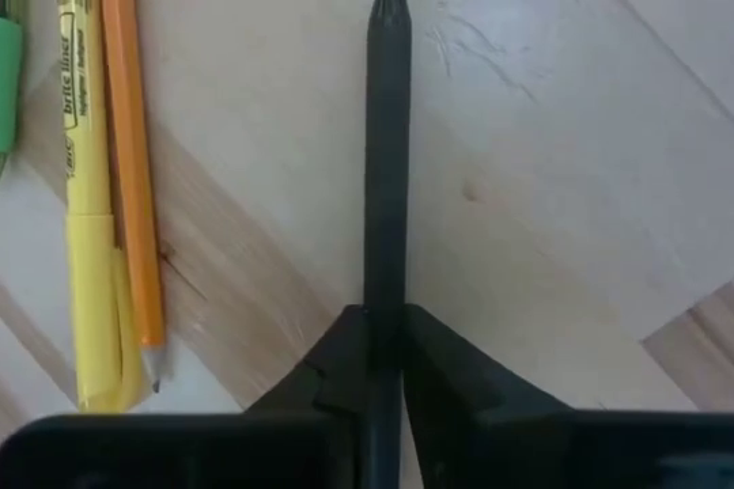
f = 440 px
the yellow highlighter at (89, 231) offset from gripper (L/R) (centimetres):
left 6.7
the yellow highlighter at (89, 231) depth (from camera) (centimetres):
10.0
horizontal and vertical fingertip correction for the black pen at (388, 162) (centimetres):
right 0.0, up 3.9
